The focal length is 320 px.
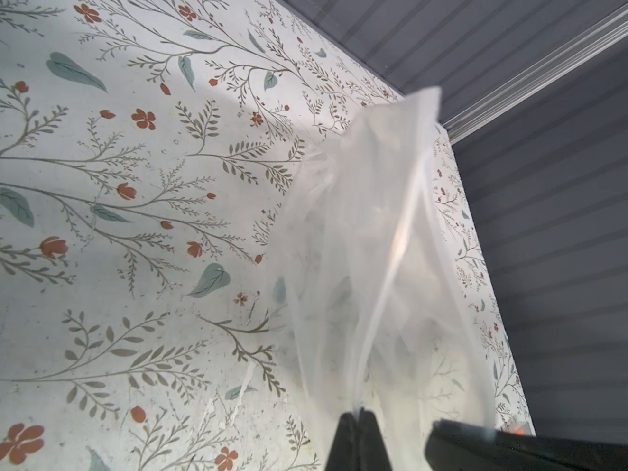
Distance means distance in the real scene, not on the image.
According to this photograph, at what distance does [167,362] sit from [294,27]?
40.9 cm

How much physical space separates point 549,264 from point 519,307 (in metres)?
0.099

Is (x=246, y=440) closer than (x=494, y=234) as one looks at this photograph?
Yes

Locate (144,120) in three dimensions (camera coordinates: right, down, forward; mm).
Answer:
(-125, -81, 264)

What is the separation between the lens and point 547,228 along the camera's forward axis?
584 mm

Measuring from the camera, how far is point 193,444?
0.682ft

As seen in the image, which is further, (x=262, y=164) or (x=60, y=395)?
(x=262, y=164)

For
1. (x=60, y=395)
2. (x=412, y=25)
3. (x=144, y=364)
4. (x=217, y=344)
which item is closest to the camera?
(x=60, y=395)

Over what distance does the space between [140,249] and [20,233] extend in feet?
0.183

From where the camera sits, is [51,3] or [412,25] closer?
[51,3]

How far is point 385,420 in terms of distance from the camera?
222 millimetres

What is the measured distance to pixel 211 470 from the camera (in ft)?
0.683

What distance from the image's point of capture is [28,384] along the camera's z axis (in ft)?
0.580

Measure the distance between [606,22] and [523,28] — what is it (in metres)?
0.157

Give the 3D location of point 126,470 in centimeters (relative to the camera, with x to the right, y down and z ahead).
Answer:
(-10.1, 12.1, 18.5)

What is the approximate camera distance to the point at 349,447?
0.075 meters

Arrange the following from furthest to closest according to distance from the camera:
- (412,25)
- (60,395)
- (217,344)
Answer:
(412,25)
(217,344)
(60,395)

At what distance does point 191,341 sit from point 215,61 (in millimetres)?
248

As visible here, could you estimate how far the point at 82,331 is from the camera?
0.197m

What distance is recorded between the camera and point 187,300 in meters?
0.236

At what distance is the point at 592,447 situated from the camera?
0.350 feet

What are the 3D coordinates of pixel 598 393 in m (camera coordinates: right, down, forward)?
(0.499, 0.260, 0.488)

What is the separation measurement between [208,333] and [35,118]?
162 mm
